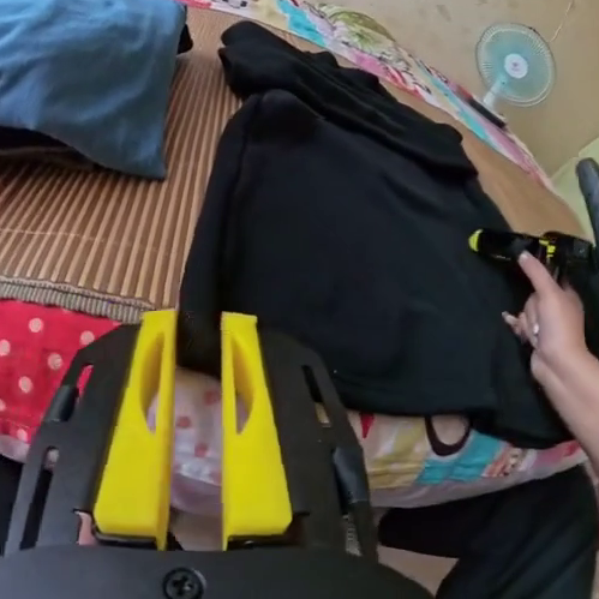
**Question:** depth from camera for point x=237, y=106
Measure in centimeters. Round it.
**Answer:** Close to 36 centimeters.

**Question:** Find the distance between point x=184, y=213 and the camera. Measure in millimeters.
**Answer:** The depth is 231 millimeters.

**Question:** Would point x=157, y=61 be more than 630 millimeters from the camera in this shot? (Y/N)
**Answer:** N

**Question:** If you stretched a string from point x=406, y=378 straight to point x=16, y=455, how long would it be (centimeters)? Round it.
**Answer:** About 28 centimeters apart.

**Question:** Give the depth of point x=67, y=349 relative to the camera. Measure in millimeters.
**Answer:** 148 millimeters from the camera.

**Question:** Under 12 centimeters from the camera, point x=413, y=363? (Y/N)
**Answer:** N

